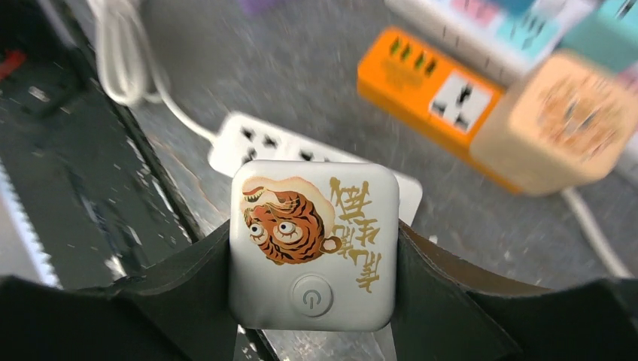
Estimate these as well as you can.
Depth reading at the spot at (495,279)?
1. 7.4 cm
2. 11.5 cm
1. 7.4 cm
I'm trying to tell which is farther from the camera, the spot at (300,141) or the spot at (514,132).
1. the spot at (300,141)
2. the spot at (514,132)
1. the spot at (300,141)
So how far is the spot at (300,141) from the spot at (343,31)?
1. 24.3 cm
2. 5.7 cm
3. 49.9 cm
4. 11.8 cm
4. 11.8 cm
